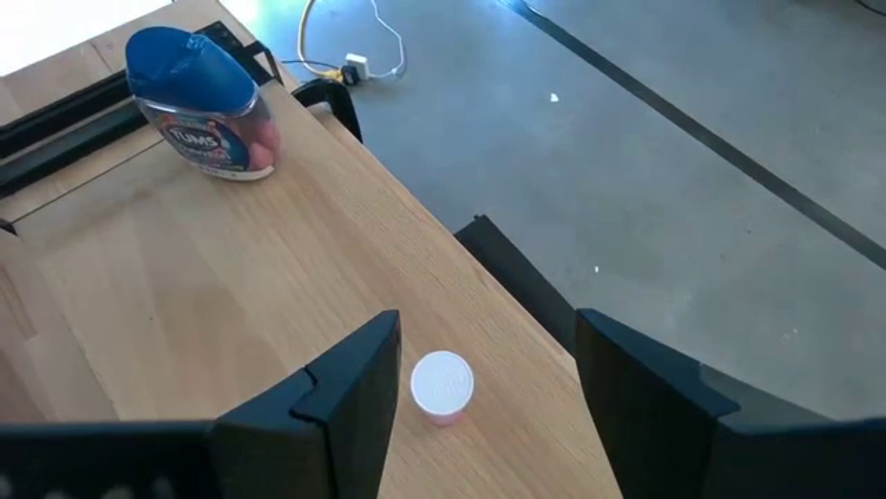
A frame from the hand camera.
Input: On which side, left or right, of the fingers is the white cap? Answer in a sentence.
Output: Pretty sure it's left.
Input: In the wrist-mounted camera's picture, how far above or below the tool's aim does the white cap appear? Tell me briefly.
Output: About 61 mm down.
